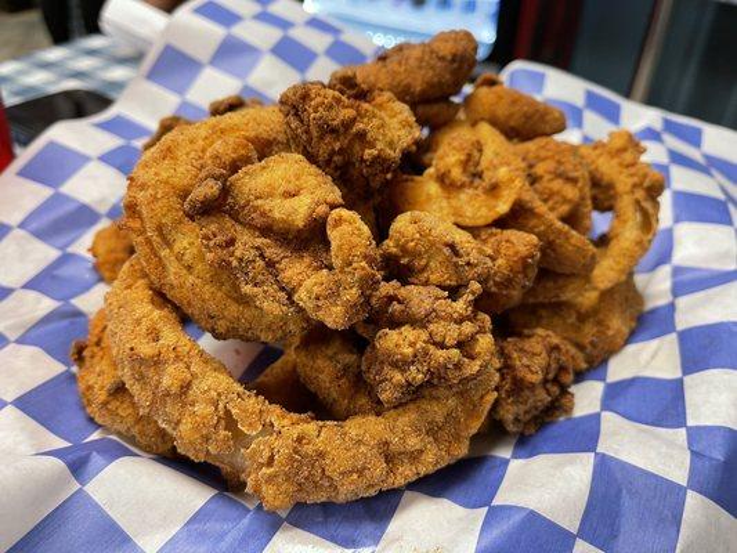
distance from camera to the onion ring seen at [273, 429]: 27.1 centimetres.
